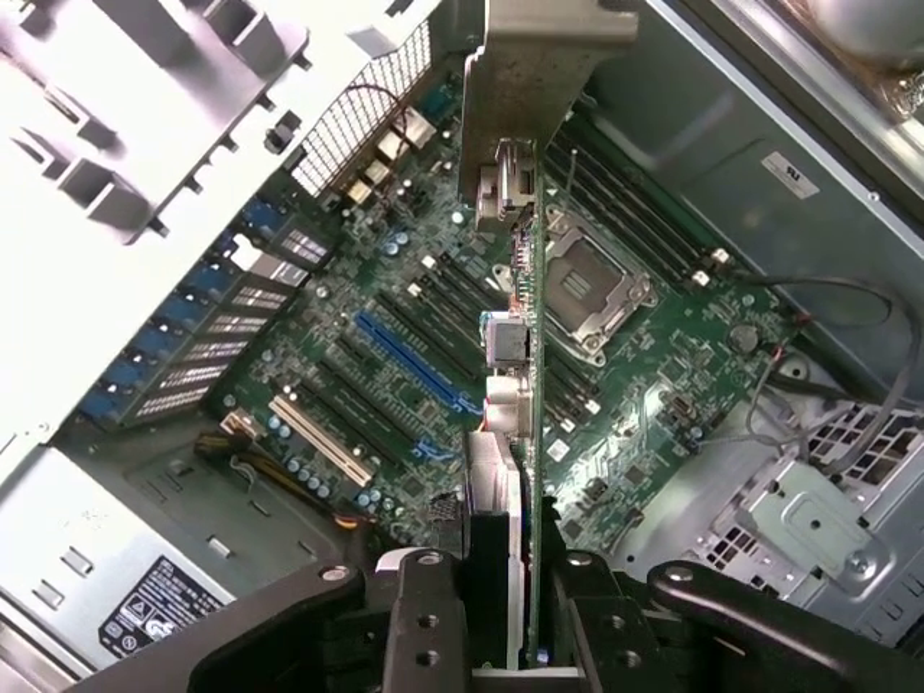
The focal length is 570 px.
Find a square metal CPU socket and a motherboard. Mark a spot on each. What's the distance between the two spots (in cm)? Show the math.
Square metal CPU socket: pixel (592, 292), depth ≈ 39.4 cm
Motherboard: pixel (361, 383), depth ≈ 39.6 cm
Gap across the image ≈ 17.2 cm
Depth gap = 39.6 - 39.4 = 0.2 cm
Total distance = √(gap across the image² + depth gap²) = √(17.2² + 0.2²) = 17.2 cm
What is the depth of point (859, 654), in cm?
7.8
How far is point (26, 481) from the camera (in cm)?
25.2
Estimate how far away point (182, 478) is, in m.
0.306
